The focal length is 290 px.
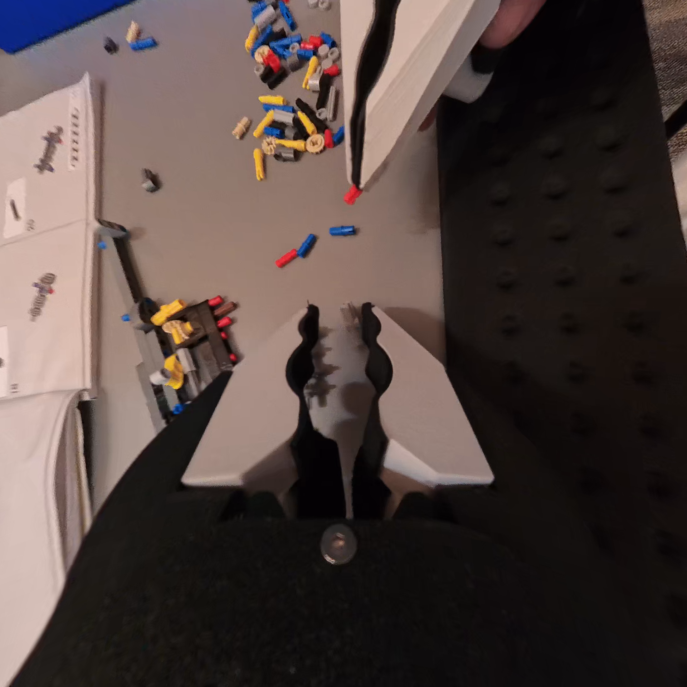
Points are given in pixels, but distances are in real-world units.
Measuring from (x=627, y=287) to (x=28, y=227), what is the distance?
403 mm

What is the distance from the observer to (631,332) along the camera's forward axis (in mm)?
121

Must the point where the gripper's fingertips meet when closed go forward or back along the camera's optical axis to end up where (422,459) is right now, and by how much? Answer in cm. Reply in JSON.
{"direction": "back", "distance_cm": 8.5}

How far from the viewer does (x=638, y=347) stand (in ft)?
0.391

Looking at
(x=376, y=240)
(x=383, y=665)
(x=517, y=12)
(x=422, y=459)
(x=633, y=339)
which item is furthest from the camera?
(x=376, y=240)

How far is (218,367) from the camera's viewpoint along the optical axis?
0.580 ft

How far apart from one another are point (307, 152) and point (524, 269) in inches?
6.13

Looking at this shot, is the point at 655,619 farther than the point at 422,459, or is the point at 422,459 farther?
the point at 655,619

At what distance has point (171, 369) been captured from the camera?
0.177 meters

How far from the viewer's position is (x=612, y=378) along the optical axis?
120 mm

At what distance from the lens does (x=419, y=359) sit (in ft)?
0.331

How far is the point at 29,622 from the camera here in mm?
177

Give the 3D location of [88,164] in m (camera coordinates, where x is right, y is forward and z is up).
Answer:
(-0.205, 0.232, 0.144)

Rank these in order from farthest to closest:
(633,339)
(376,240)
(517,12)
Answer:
(376,240) → (633,339) → (517,12)

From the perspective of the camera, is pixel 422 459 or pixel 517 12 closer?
pixel 422 459

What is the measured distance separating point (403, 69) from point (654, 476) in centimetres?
17.3

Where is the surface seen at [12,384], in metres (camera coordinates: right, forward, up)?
(-0.245, 0.213, -0.031)

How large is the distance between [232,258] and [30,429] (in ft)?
0.573

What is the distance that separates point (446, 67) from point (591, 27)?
0.127m

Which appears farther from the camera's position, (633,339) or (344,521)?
(633,339)

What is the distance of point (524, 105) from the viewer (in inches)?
5.74

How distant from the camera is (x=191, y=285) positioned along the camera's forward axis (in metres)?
0.199

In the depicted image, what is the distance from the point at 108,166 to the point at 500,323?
0.311m

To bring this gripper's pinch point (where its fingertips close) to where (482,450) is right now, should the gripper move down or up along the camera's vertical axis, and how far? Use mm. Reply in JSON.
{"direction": "down", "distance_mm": 40}

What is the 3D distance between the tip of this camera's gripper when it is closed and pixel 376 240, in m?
0.056

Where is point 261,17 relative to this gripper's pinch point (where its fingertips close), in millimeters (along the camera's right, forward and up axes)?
(-60, 58, 224)

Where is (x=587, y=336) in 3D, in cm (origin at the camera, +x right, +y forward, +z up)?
(10.5, 12.4, 0.3)
